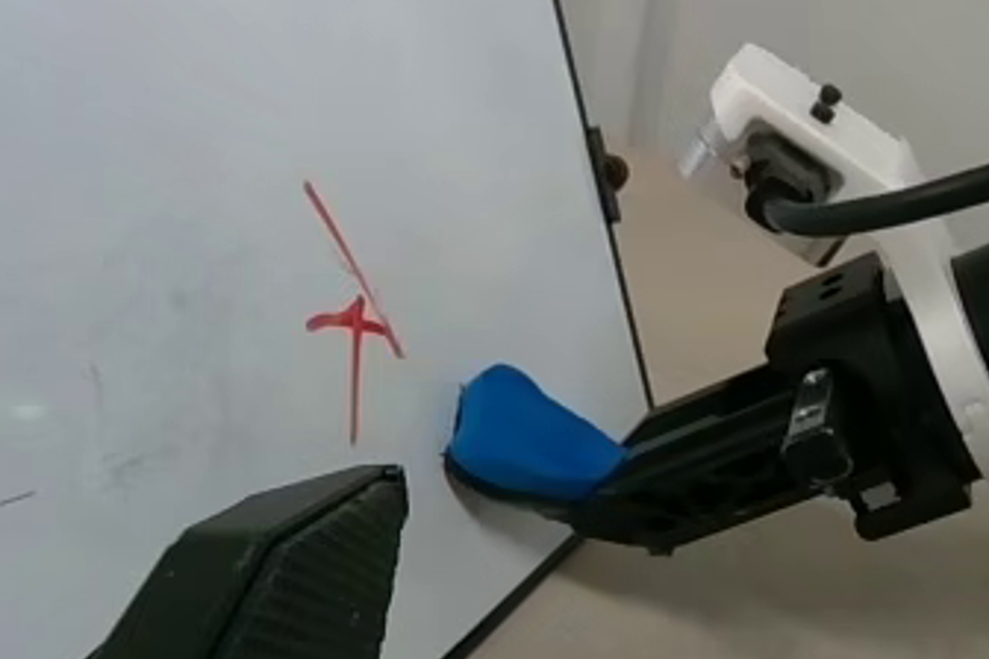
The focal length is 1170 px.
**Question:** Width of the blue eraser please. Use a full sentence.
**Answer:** The real-world width of the blue eraser is close to 3.9 centimetres.

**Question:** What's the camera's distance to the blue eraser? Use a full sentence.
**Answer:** The blue eraser appears at a camera distance of 29.0 centimetres.

